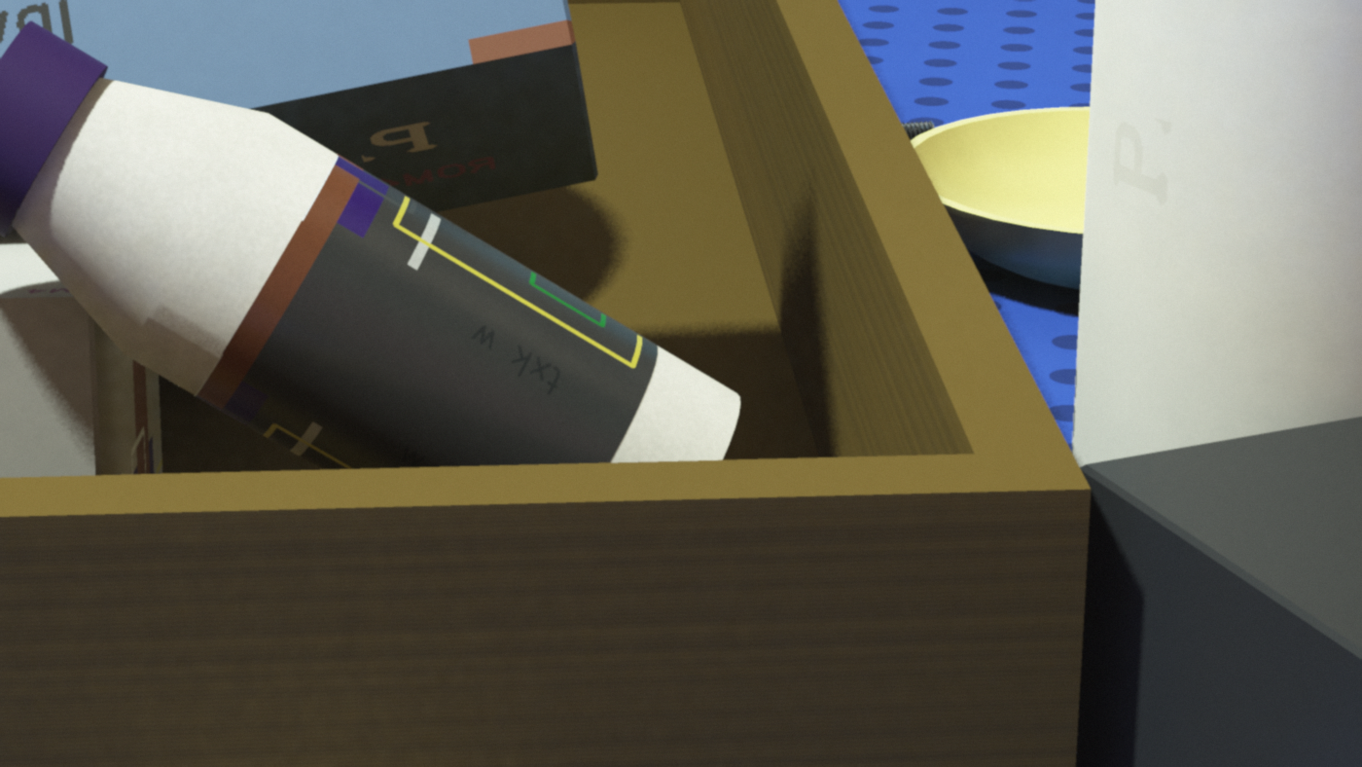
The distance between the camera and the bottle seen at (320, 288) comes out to forty-four centimetres.
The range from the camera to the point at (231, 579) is forty centimetres.
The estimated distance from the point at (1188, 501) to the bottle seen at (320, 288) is thirteen centimetres.
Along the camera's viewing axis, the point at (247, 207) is forty-three centimetres out.
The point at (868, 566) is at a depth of forty-one centimetres.
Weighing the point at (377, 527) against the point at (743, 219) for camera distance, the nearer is the point at (377, 527).
